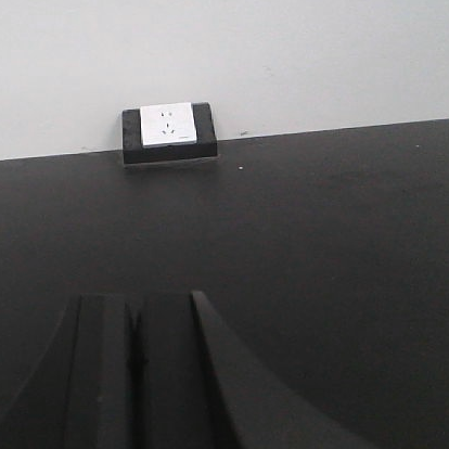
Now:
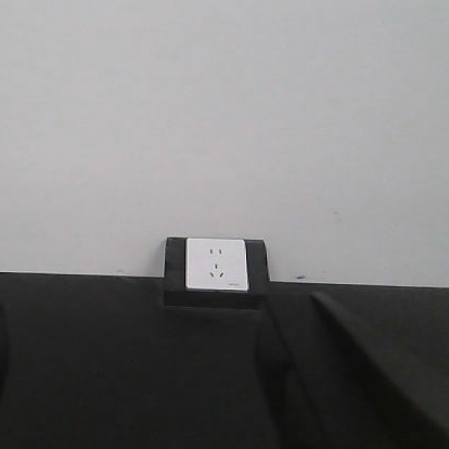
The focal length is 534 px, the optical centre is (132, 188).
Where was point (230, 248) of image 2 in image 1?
[179, 110]
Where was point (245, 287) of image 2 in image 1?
[194, 138]
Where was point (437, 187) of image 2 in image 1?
[352, 33]
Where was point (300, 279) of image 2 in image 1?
[244, 135]
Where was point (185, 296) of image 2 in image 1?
[143, 154]
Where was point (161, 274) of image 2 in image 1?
[120, 144]
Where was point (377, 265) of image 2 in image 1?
[309, 113]
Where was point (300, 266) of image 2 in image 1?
[243, 122]
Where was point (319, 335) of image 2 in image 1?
on the gripper
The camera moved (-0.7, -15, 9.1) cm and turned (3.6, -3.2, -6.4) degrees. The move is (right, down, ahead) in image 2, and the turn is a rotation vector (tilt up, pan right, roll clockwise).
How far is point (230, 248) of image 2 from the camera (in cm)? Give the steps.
Match in image 1: (179, 110)
Lens distortion: small
Without the rotation = (179, 110) rotated by (-3.6, 3.2, 6.4) degrees = (215, 151)
Shift in y = 151 - 248 = -97 px
Pixels from centre = 151 - 188 = -37 px
Depth = (focal length · move down - pixels from centre · move ahead) / shift = (534 · (-15) - (-37) · 9.1) / (-97) = (-8010 - (-336.7)) / (-97) = -7673.3 / (-97) = 79.1 cm
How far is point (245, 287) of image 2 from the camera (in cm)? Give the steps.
Match in image 1: (194, 138)
Lens distortion: small
Without the rotation = (194, 138) rotated by (-3.6, 3.2, 6.4) degrees = (227, 180)
Shift in y = 180 - 287 = -107 px
Pixels from centre = 180 - 188 = -8 px
Depth = (focal length · move down - pixels from centre · move ahead) / shift = (534 · (-15) - (-8) · 9.1) / (-107) = (-8010 - (-72.8)) / (-107) = -7937.2 / (-107) = 74.2 cm
